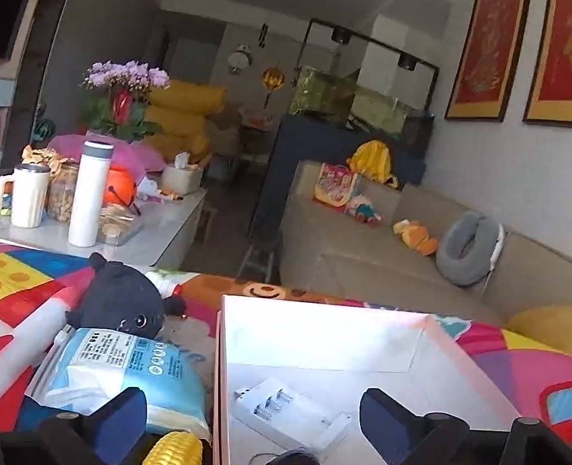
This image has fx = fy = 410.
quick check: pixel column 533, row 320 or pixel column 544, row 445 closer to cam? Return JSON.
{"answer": "pixel column 544, row 445"}

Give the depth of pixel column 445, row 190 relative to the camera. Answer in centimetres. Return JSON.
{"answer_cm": 237}

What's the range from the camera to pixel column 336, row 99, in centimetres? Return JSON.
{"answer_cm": 273}

